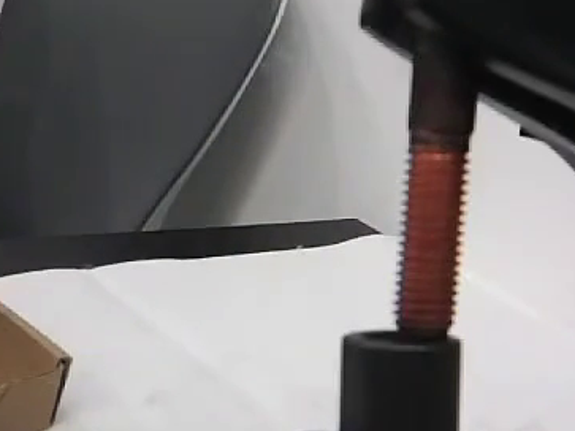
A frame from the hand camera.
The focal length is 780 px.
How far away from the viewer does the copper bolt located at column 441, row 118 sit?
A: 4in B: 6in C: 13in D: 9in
A
